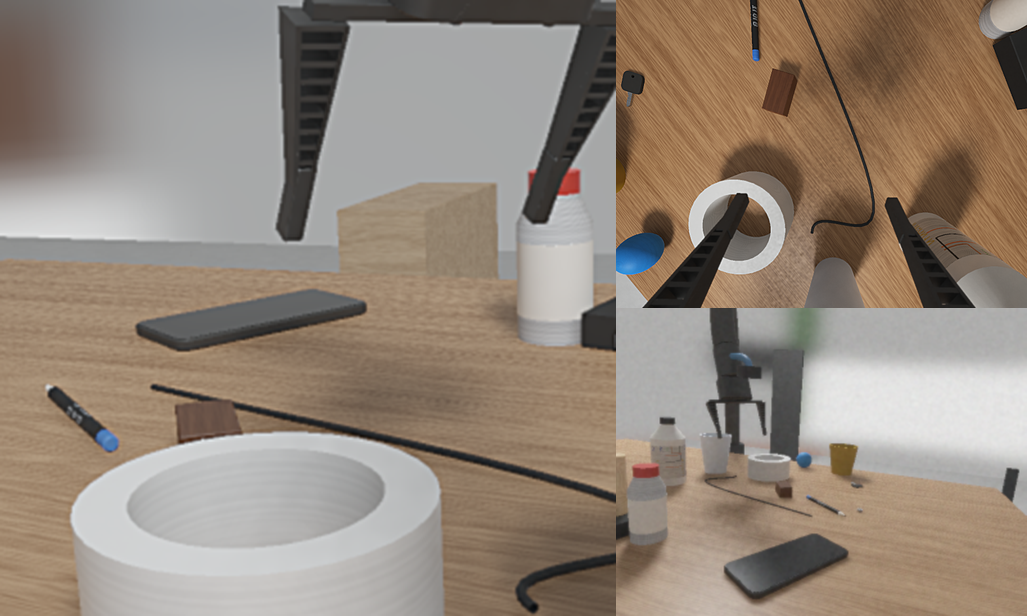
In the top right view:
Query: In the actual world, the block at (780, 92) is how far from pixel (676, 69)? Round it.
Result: 0.15 metres
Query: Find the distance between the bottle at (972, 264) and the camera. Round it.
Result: 0.14 metres
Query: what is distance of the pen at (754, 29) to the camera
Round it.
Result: 0.21 metres
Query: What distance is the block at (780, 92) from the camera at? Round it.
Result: 0.20 metres
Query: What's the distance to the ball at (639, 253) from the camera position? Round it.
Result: 0.21 metres
